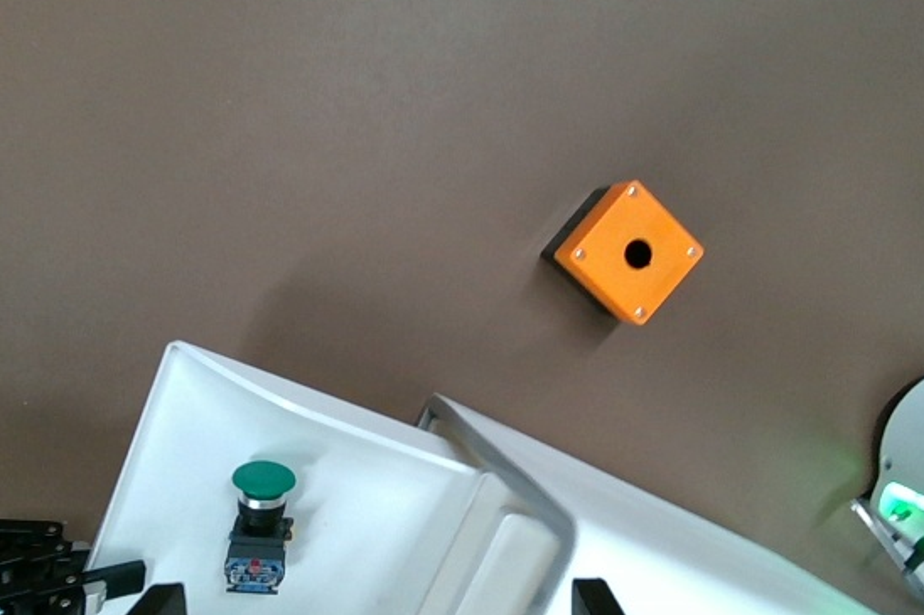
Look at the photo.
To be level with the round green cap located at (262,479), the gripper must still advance 229 mm.
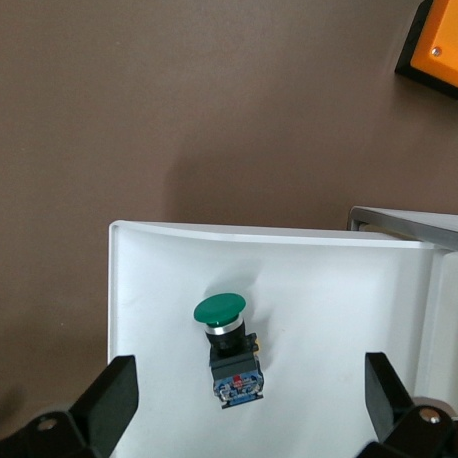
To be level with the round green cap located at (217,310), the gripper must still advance 118 mm.
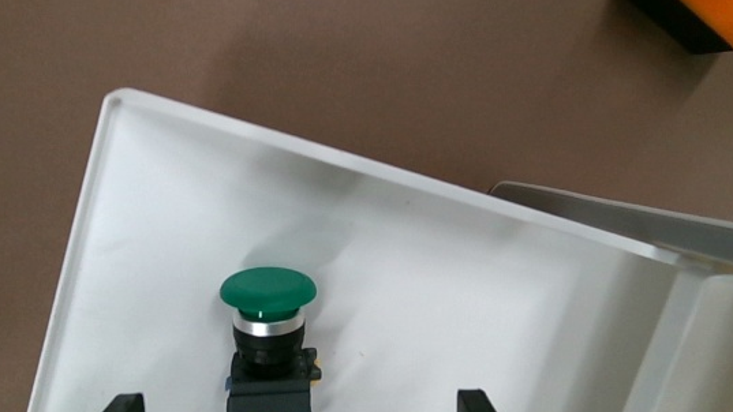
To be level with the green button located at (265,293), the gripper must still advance 51 mm.
